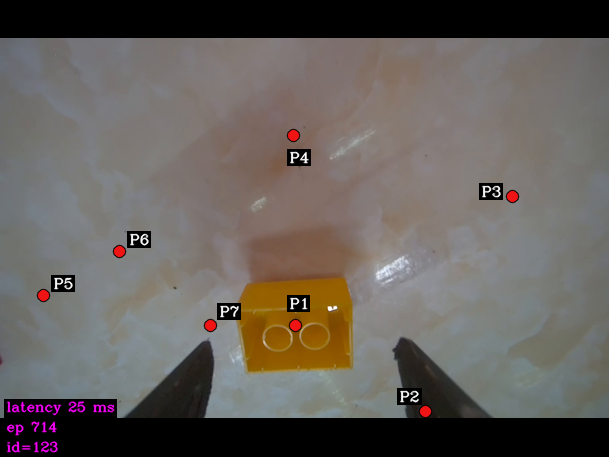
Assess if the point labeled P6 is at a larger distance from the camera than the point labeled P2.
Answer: Yes.
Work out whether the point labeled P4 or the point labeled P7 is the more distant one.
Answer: The point labeled P7.
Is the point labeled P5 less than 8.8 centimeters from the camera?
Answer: No.
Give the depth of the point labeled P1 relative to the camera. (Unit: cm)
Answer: Around 10.6 centimeters.
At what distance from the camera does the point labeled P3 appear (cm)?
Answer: Around 10.2 centimeters.
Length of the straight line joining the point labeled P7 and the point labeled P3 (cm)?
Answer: Around 15.9 centimeters.
